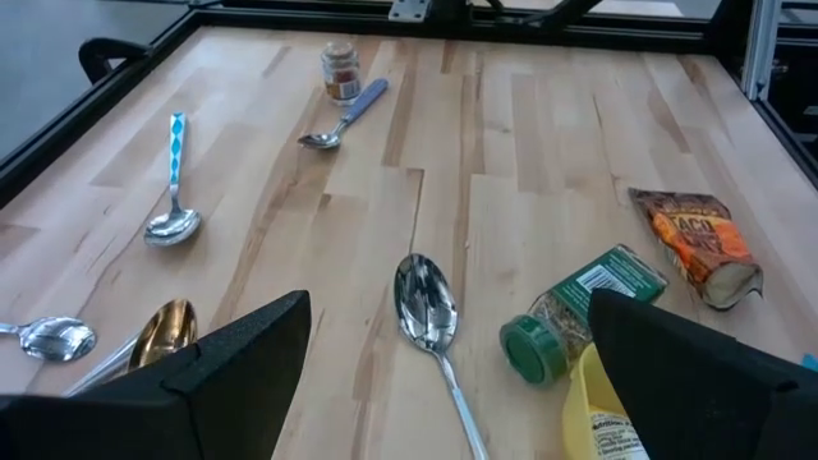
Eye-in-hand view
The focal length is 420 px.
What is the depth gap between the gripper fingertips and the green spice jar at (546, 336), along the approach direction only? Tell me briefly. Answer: 108 mm in the pointing direction.
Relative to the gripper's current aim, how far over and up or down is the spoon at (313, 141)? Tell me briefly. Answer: Just 107 mm to the left and 3 mm up.
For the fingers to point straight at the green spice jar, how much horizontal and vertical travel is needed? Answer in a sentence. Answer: 67 mm to the right and 82 mm down should do it.
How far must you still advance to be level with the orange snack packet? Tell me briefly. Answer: About 220 mm along the axis.
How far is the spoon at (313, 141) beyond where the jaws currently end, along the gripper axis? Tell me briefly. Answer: Roughly 309 mm.
